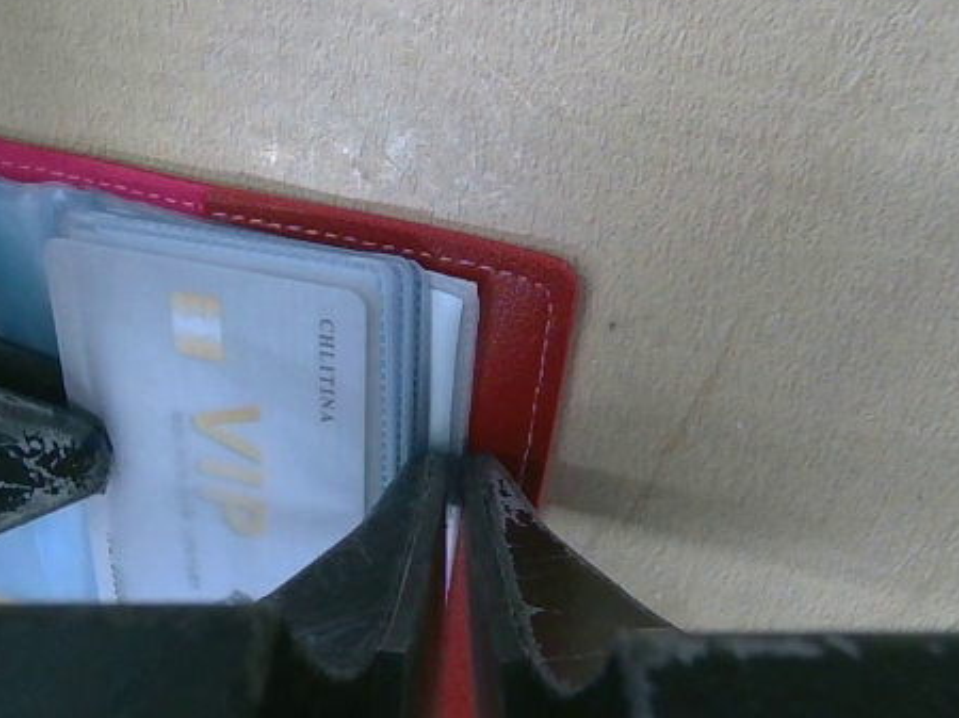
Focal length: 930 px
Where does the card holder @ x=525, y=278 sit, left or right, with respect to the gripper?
right
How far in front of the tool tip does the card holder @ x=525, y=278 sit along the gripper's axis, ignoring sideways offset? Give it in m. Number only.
0.014
